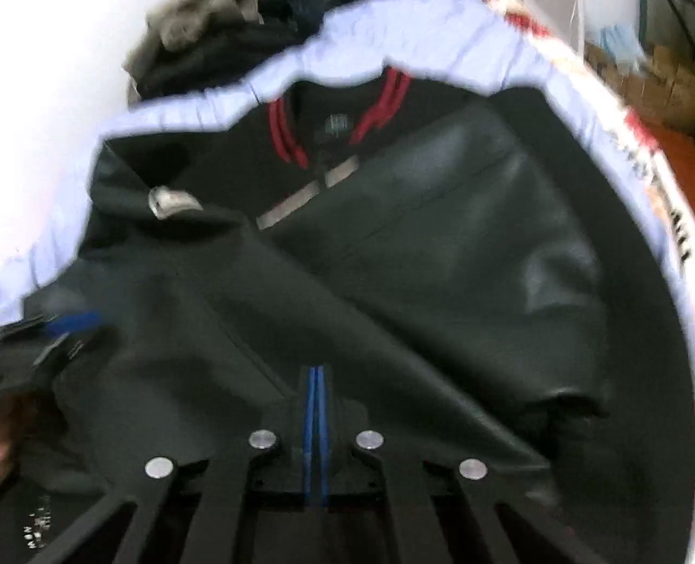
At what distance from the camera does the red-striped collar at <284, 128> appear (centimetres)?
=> About 32.3 cm.
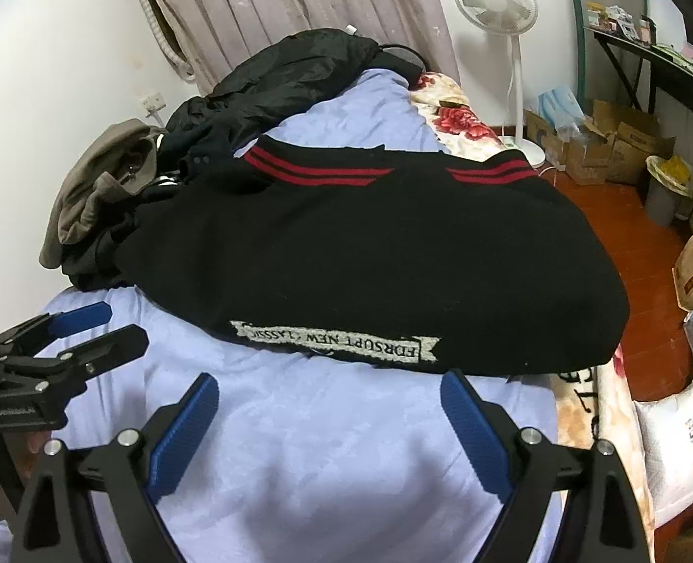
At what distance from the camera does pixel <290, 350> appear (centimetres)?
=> About 26.0 cm.
